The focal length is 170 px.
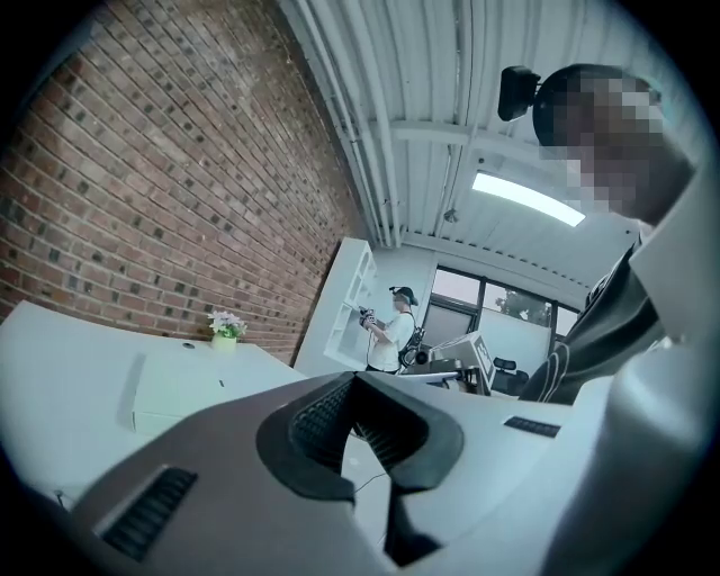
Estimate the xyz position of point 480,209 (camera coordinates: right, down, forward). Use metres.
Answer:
(1.594, -0.995, 1.771)

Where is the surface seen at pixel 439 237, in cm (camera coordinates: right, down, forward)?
(141.1, -84.3, 265.2)

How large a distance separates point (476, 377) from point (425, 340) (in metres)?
2.76

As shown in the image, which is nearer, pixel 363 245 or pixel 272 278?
pixel 272 278

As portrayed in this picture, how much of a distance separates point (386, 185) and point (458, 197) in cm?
82.6

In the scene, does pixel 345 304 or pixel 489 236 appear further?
pixel 489 236

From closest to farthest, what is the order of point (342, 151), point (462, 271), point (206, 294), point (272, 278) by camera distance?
point (206, 294)
point (272, 278)
point (342, 151)
point (462, 271)

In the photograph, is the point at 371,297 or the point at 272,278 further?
the point at 371,297

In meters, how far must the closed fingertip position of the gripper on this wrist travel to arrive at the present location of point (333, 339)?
1.49

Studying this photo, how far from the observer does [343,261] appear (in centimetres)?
163.8

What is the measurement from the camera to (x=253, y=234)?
844mm

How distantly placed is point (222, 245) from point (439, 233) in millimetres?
2816

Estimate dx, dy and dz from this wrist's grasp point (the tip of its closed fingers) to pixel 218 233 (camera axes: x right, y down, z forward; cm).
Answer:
(-66.0, -31.1, 54.8)

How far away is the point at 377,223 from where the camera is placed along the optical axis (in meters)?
2.35

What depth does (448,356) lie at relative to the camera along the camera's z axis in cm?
18.8

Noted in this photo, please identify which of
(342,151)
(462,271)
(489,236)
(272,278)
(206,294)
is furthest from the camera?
(462,271)

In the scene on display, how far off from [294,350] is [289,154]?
1583 mm

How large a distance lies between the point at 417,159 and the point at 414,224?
1.19 metres

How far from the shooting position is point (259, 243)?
899 millimetres

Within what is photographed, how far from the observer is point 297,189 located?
1032 mm

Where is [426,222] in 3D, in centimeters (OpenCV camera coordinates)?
(110.1, -101.8, 243.2)

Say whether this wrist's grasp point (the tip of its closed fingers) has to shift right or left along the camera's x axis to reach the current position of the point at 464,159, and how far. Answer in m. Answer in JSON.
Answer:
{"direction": "right", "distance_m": 0.982}

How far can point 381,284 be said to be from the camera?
9.014 feet

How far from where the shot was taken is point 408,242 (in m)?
2.77

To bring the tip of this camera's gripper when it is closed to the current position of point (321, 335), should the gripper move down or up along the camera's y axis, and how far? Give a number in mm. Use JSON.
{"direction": "down", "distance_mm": 377}

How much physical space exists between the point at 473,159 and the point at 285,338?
2.41 metres

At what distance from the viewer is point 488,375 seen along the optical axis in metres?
0.15
